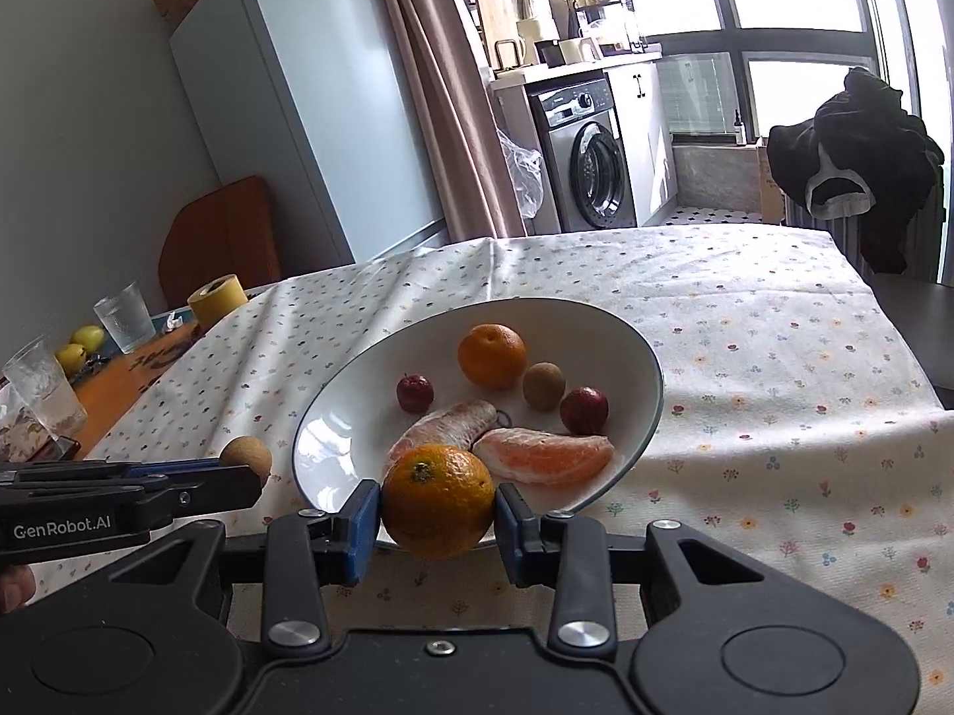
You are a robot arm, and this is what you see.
Q: 9 centimeters: is the small orange at (493, 359) wider than that? Answer yes or no.
A: no
Q: Which is at less depth: the red fruit at (585, 407) or the white bowl at (346, 434)?
A: the red fruit
Q: What's the distance from my viewpoint to the large orange at (438, 493), in centimeters?
A: 12.6 centimeters
Q: Find the distance between the yellow tape roll at (211, 302) and the white bowl at (346, 434). [centimeters]
A: 42.3 centimeters
